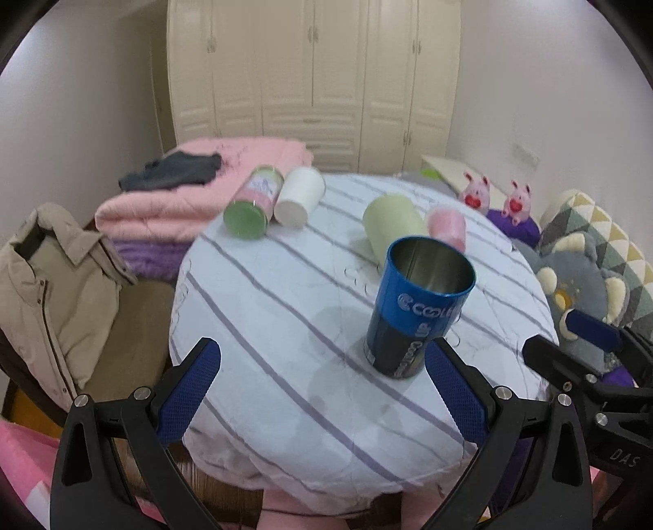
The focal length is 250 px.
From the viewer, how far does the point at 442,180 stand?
4.248 feet

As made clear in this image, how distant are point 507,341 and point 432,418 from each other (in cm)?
13.7

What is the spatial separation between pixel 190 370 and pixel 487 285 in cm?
34.7

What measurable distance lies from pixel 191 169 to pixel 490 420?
43.36 inches

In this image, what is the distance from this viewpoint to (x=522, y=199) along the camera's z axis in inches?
26.73

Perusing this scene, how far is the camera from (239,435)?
16.8cm

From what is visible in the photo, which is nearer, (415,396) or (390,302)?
(390,302)

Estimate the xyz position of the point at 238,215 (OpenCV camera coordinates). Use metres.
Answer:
(-0.114, -0.072, 0.327)

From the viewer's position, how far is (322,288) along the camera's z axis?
0.934ft

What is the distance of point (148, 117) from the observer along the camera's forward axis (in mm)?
2272

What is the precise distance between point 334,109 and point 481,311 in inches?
75.71

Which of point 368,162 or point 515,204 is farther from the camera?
point 368,162

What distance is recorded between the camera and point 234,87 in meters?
1.504

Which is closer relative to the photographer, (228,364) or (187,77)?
(228,364)

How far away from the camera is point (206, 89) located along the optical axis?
58.29 inches

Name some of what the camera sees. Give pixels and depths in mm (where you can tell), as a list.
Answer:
- pink cup [447, 224]: 302 mm
- beige jacket [52, 285]
- striped white cloth [285, 318]: 250 mm
- white paper cup [300, 196]: 350 mm
- blue metal cup [416, 305]: 146 mm
- pale green cup [393, 222]: 284 mm

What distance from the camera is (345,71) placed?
1459 millimetres

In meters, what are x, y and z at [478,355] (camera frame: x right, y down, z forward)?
(0.162, 0.090, 0.212)
